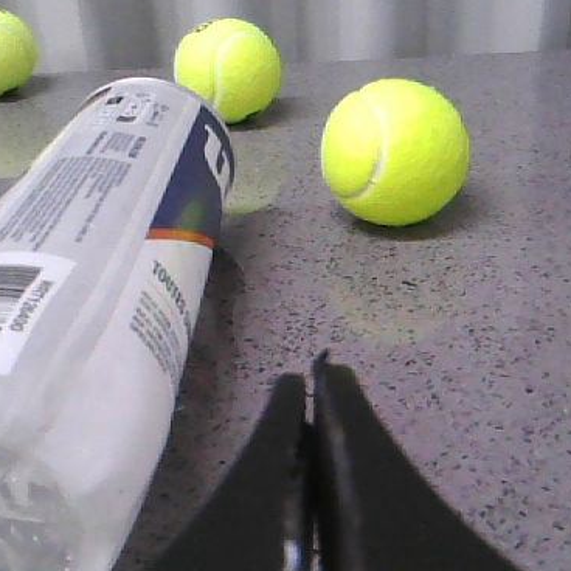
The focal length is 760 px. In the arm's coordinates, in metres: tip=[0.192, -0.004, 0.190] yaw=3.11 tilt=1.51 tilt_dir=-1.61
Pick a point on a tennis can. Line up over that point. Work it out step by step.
Tennis can: at (58, 329)
Where the gripper would land: below the picture
Offset right in the picture: about -0.058 m
Offset up in the picture: about 0.051 m
Picture right, in the arm's axes = (cos(yaw), sin(yaw)) = (cos(3.11), sin(3.11)) = (-1.000, 0.032)
Picture up, in the arm's axes = (-sin(yaw), cos(yaw)) = (-0.032, -1.000)
Move = offset right * picture right + offset up * picture up = -0.058 * (-1.000, 0.032) + 0.051 * (-0.032, -1.000) = (0.056, -0.053) m
Goal = tip + move = (0.192, -0.004) + (0.056, -0.053) = (0.248, -0.057) m
Distance to move = sqrt(0.056^2 + (-0.053)^2) = 0.077 m
Lined up before moving (within 0.02 m)? 0.077 >= 0.02, so no
